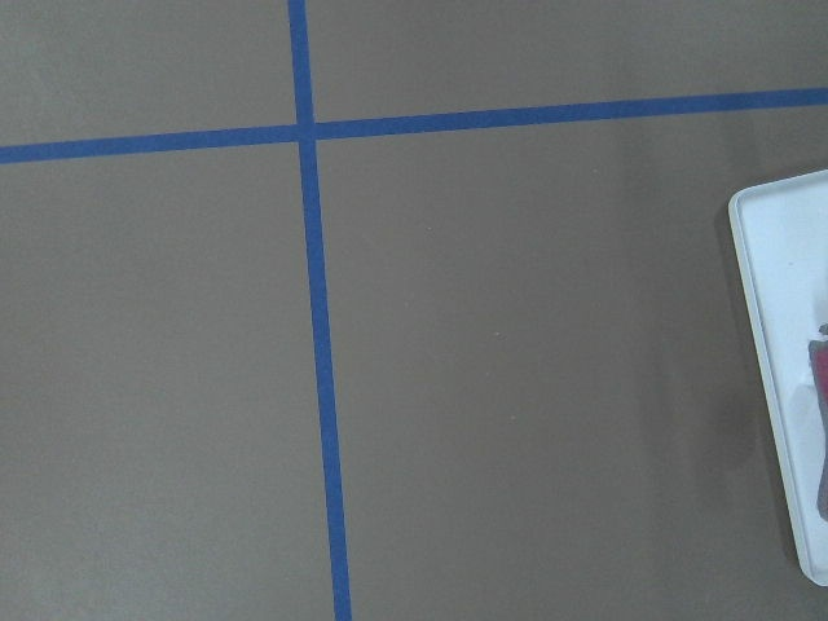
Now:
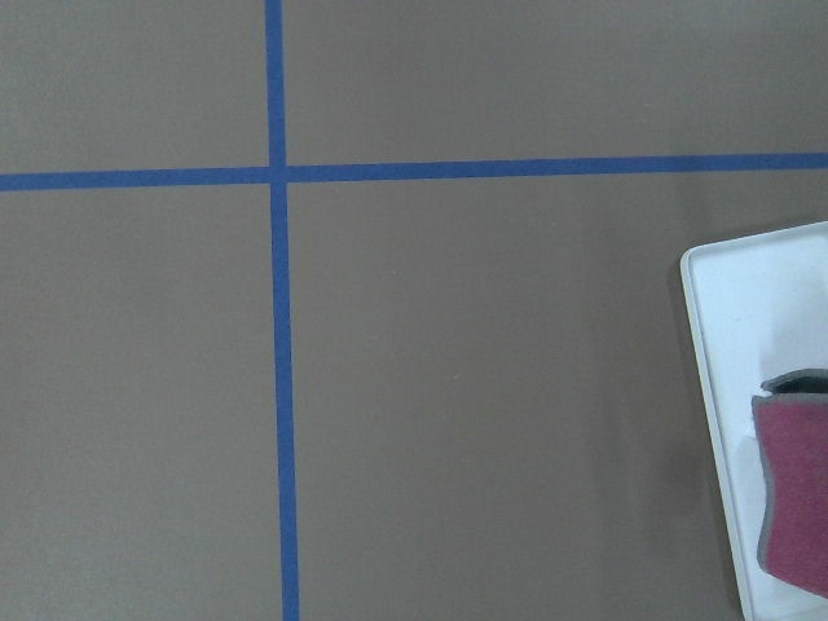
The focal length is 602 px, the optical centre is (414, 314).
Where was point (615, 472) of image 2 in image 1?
[664, 426]
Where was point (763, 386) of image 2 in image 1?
[822, 330]
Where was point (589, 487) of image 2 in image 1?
[638, 441]
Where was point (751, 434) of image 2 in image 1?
[806, 381]
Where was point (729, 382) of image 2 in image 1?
[782, 329]
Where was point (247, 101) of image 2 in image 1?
[271, 57]
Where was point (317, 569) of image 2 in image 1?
[364, 532]
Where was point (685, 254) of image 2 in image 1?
[733, 196]
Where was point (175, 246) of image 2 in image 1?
[205, 211]
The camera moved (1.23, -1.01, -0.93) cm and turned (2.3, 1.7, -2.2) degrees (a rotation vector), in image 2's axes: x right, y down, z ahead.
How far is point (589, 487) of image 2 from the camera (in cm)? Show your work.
Match in image 1: (638, 441)
Lens distortion: small
Without the rotation = (638, 441) rotated by (-2.3, -1.7, 2.2) degrees = (614, 473)
Disparity in x = 614 − 589 = 25 px
Pixels from centre = 614 − 414 = 200 px
Depth = (focal length × move right − pixels from centre × move ahead) ÷ disparity = (602 × 1.23 − 200 × (-0.93)) ÷ 25 = (740.46 − (-186)) ÷ 25 = 926.46 ÷ 25 = 37.1 cm
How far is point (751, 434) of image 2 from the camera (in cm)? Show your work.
Match in image 1: (806, 381)
Lens distortion: small
Without the rotation = (806, 381) rotated by (-2.3, -1.7, 2.2) degrees = (780, 419)
Disparity in x = 780 − 751 = 29 px
Pixels from centre = 780 − 414 = 366 px
Depth = (focal length × move right − pixels from centre × move ahead) ÷ disparity = (602 × 1.23 − 366 × (-0.93)) ÷ 29 = (740.46 − (-340.38)) ÷ 29 = 1080.84 ÷ 29 = 37.3 cm
